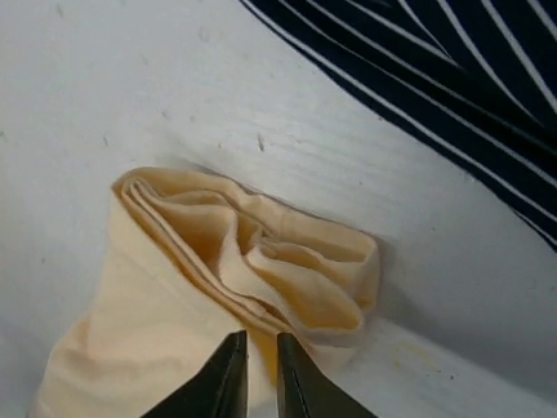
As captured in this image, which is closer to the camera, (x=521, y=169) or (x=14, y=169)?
(x=521, y=169)

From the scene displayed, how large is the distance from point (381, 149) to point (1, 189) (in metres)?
0.231

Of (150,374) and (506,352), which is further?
(150,374)

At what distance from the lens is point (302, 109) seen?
15.9cm

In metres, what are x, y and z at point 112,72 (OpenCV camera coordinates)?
(-0.066, -0.054, 0.204)

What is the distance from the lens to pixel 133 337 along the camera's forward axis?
210 millimetres

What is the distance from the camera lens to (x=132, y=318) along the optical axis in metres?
0.207

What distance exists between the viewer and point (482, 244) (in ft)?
0.453

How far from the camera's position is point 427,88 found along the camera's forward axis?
0.128 meters

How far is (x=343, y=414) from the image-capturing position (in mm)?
84

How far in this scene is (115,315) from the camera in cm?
21.2

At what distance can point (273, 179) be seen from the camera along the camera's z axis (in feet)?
0.566

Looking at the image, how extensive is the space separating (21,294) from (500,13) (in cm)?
30.6

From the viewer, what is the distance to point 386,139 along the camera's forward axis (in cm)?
14.6

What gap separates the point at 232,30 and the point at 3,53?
0.142m

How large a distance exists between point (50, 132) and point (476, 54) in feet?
0.647

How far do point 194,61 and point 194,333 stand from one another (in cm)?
9.9

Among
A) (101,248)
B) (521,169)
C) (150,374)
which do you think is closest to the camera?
(521,169)

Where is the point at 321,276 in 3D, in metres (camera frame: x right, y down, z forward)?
(0.013, 0.021, 0.156)

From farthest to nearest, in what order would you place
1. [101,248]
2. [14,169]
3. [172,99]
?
[14,169] → [101,248] → [172,99]

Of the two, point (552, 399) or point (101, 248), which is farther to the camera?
point (101, 248)

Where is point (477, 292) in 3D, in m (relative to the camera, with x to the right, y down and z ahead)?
(0.056, 0.023, 0.142)

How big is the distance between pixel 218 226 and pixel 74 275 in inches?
5.08
